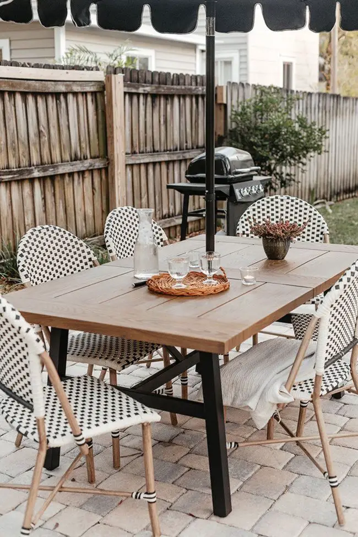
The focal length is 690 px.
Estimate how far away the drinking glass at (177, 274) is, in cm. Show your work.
Edges: (178, 256), (178, 288)
True size ≈ 13.8 cm
Size in pixels = 288 - 256 = 32 px
Distance = focal length * true size / size in pixels = 690 * 13.8 / 32 = 297.6 cm
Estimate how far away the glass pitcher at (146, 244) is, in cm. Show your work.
Edges: (143, 208), (146, 280)
True size ≈ 32.2 cm
Size in pixels = sqrt((146 - 143)^2 + (280 - 208)^2) = 72 px
Distance = focal length * true size / size in pixels = 690 * 32.2 / 72 = 308.6 cm
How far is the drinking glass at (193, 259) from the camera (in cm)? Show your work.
Edges: (193, 251), (194, 268)
True size ≈ 8.8 cm
Size in pixels = sqrt((194 - 193)^2 + (268 - 251)^2) = 17 px
Distance = focal length * true size / size in pixels = 690 * 8.8 / 17 = 357.2 cm
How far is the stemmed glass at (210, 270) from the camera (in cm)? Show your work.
Edges: (210, 252), (210, 284)
True size ≈ 14.8 cm
Size in pixels = 284 - 252 = 32 px
Distance = focal length * true size / size in pixels = 690 * 14.8 / 32 = 319.1 cm
